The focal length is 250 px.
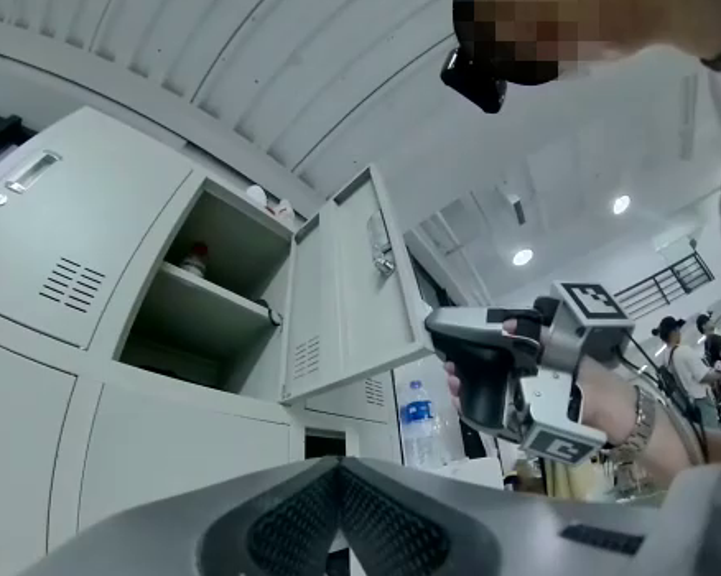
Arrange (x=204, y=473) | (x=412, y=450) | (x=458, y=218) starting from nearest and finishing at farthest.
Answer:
(x=204, y=473)
(x=412, y=450)
(x=458, y=218)

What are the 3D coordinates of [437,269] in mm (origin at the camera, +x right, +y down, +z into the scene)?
(1606, -420, 5276)

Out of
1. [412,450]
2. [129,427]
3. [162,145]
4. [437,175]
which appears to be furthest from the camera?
[437,175]

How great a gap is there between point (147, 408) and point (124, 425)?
0.032 meters

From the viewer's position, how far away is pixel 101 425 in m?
0.146

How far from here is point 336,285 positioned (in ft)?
1.268

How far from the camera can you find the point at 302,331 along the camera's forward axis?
0.404 meters

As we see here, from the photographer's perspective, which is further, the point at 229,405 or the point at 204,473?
the point at 229,405

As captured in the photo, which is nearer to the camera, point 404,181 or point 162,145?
point 162,145

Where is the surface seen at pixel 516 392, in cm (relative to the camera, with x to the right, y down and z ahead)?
(12.7, 7.8, 17.4)

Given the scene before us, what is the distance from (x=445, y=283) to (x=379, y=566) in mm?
5884

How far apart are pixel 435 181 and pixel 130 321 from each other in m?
1.568

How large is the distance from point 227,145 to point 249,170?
0.185 metres

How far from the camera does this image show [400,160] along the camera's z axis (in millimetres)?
1565

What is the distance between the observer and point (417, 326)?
0.250 metres

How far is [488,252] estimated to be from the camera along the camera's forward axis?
5546 millimetres

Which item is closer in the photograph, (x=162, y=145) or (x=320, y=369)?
(x=320, y=369)

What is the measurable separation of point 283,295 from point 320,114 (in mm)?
1258

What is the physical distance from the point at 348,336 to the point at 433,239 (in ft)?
16.822

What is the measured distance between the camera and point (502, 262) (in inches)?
226.92

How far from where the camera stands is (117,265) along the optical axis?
9.62 inches

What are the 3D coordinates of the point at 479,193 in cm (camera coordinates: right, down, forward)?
(222.0, -180.7, 451.6)

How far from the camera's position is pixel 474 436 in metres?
1.319
